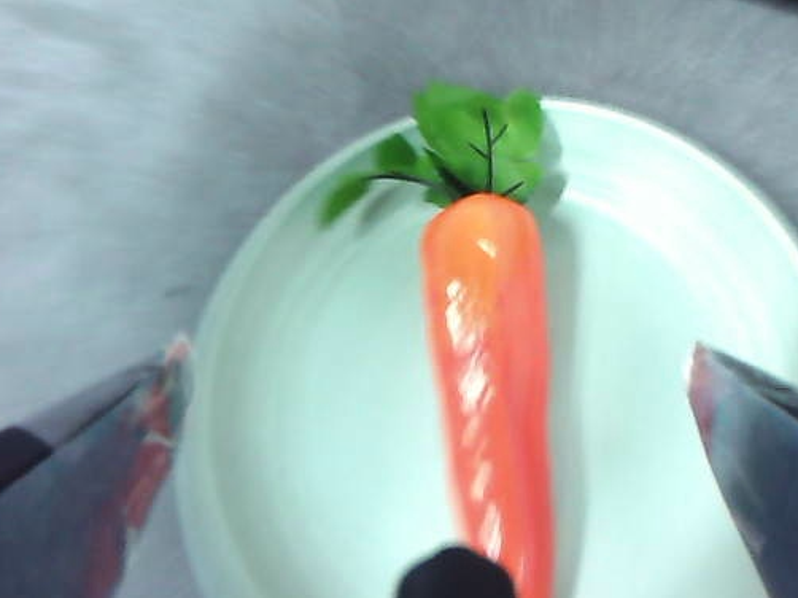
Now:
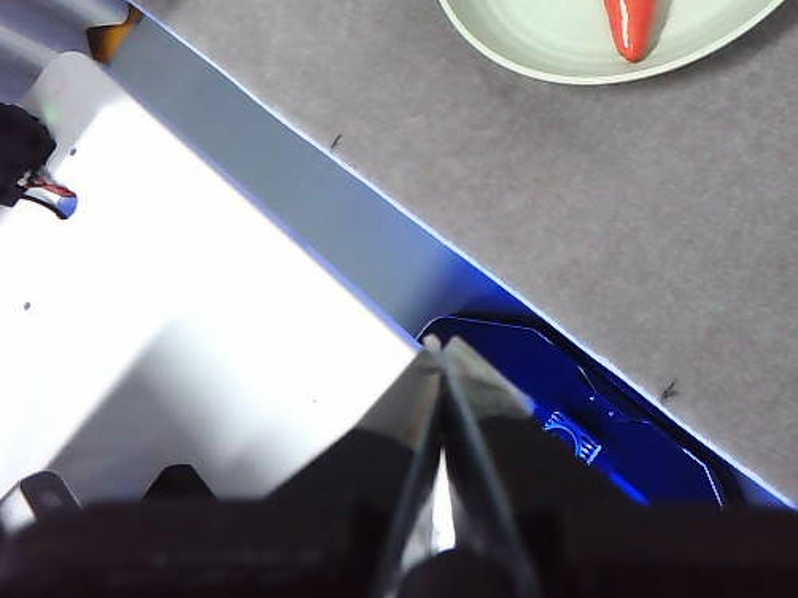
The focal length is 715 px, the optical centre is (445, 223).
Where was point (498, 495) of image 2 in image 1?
on the gripper
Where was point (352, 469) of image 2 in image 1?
on the gripper
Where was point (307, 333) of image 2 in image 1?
out of view
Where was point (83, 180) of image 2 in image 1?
out of view
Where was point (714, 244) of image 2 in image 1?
out of view
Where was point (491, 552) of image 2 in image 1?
on the gripper
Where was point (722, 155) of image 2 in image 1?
out of view
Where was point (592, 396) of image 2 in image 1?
out of view
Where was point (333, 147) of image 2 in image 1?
out of view
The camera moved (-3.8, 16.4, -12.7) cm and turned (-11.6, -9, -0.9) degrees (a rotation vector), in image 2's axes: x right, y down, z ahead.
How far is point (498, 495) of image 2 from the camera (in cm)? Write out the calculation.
Same point in image 1: it moves with the camera, so can't triangulate
Estimated depth: about 8.2 cm
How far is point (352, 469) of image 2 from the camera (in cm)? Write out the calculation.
Same point in image 1: it moves with the camera, so can't triangulate
Estimated depth: about 8.6 cm
